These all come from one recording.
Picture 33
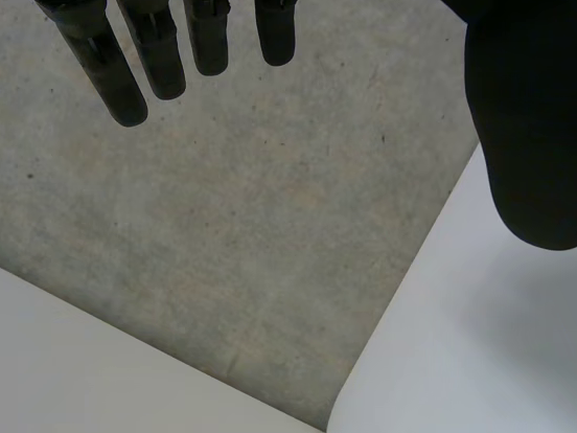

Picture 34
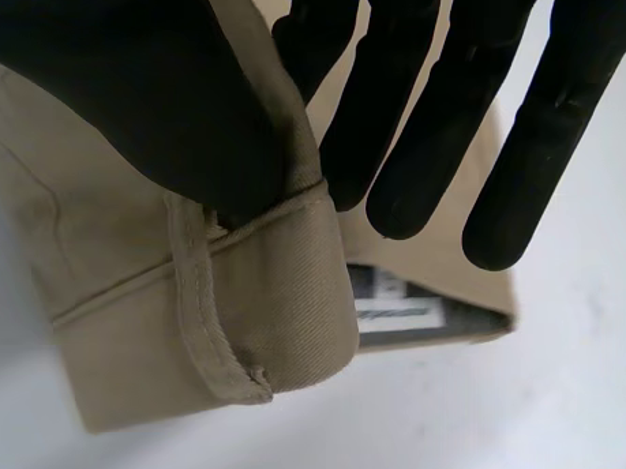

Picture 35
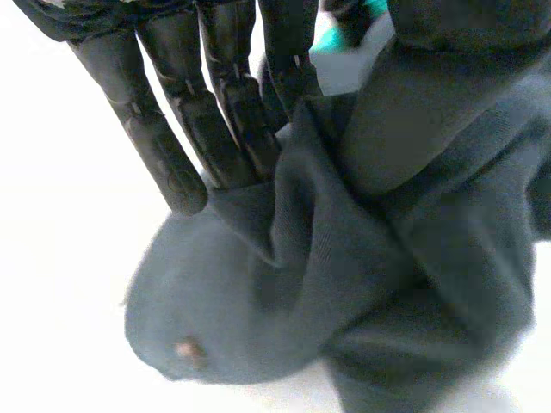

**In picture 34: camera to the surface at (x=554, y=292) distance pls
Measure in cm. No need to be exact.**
Roughly 38 cm.

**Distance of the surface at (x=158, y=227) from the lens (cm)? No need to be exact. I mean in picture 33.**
Roughly 51 cm.

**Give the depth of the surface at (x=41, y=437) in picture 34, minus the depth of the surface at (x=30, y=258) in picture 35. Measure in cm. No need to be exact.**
-38 cm.

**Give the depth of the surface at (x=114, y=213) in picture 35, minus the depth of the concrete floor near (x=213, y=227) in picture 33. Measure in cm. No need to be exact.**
15 cm.

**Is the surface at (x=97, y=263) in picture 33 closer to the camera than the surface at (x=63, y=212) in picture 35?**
Yes.

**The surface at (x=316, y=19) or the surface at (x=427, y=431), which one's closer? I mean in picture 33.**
The surface at (x=427, y=431).

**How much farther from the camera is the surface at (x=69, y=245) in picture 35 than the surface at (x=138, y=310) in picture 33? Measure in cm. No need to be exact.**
8 cm.

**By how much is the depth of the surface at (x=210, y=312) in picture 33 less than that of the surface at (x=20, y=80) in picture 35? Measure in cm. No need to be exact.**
8 cm.

